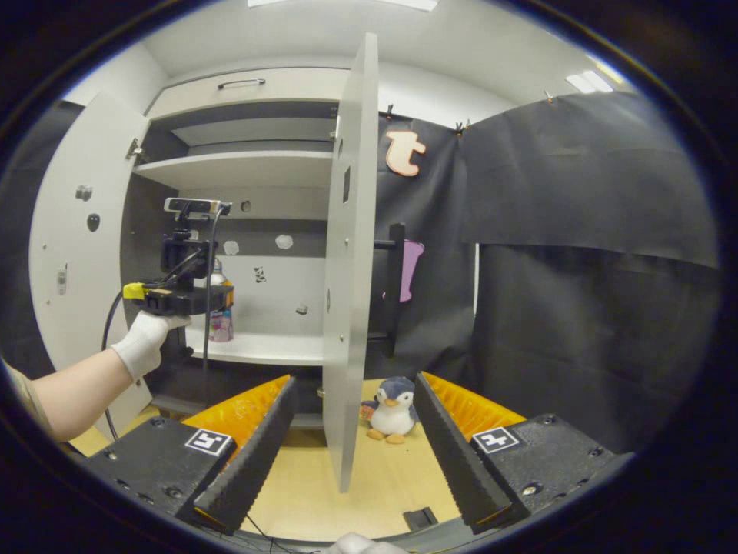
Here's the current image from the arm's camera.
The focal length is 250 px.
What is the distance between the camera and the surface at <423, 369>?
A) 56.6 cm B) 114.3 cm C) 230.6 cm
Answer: B)
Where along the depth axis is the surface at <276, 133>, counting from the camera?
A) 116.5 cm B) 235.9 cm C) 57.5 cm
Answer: C)
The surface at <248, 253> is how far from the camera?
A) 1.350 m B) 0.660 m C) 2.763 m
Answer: B)
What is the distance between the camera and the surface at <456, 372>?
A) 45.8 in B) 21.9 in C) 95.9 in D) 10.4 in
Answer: A)
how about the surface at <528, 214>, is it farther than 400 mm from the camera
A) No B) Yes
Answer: B)
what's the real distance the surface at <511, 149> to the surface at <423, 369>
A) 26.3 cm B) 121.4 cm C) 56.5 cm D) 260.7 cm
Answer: B)
